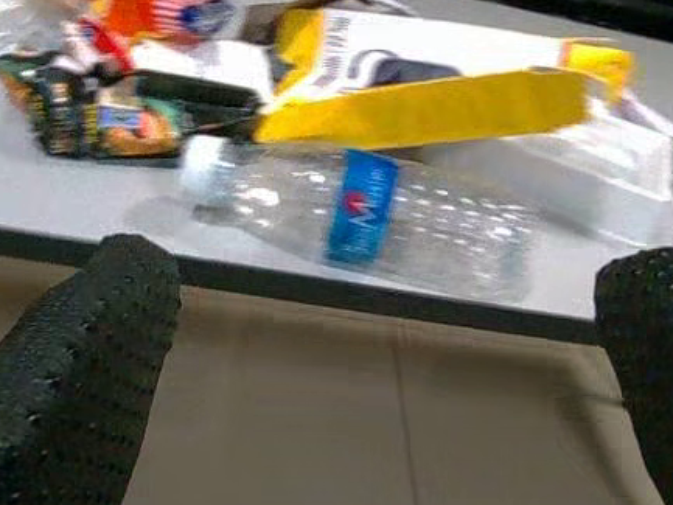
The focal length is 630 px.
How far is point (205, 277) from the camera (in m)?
0.274
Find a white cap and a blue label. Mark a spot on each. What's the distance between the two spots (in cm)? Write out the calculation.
White cap: at (201, 157), depth ≈ 27.3 cm
Blue label: at (364, 201), depth ≈ 26.2 cm
Offset across the image ≈ 7.3 cm
Depth offset = 27.3 − 26.2 = 1.1 cm
Total distance = √(offset across the image² + depth offset²) = √(7.3² + 1.1²) = 7.4 cm
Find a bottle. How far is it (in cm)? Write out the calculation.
Pixel: (407, 222)
Edges: (181, 165), (526, 252)
Span in pixels = √((526 − 181)² + (252 − 165)²) = 356 px
Real span ≈ 16.6 cm
Depth = focal length × real span ÷ span in pixels = 630 × 16.6 ÷ 356 = 29.4 cm
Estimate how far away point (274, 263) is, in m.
0.277
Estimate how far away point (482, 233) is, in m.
0.301
